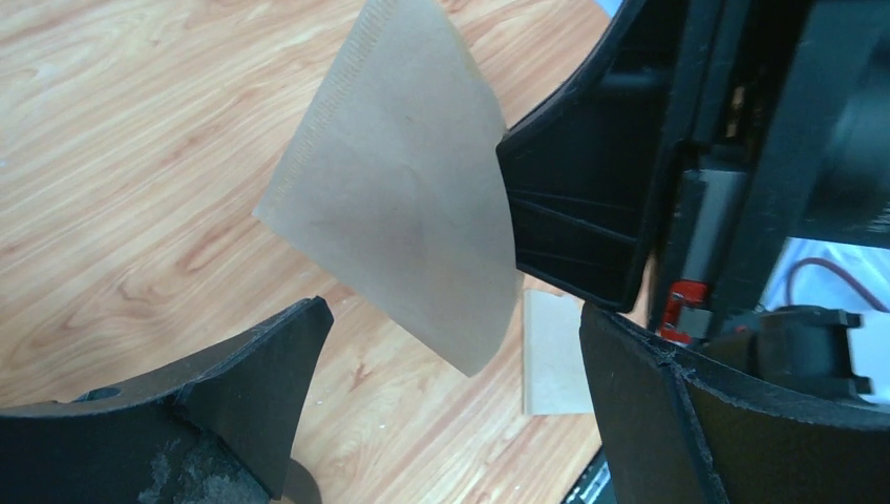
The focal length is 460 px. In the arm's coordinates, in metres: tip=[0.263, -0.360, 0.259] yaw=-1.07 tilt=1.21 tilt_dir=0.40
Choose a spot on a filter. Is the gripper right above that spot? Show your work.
Filter: at (404, 179)
Going straight down, the gripper lands at: (435, 317)
Error right in the picture ~ -0.018 m
Error up in the picture ~ 0.040 m
Picture right, in the arm's axes = (cos(yaw), sin(yaw)) = (cos(-1.07), sin(-1.07)) = (0.480, -0.877)
Picture up, in the arm's axes = (-sin(yaw), cos(yaw)) = (0.877, 0.480)
Move = error right * picture right + error up * picture up = -0.018 * (0.480, -0.877) + 0.040 * (0.877, 0.480) = (0.026, 0.035) m
Goal = tip + move = (0.263, -0.360) + (0.026, 0.035) = (0.289, -0.325) m
Length of the move = sqrt(0.026**2 + 0.035**2) = 0.044 m
Lined up (within 0.02 m)? 0.044 >= 0.02, so no
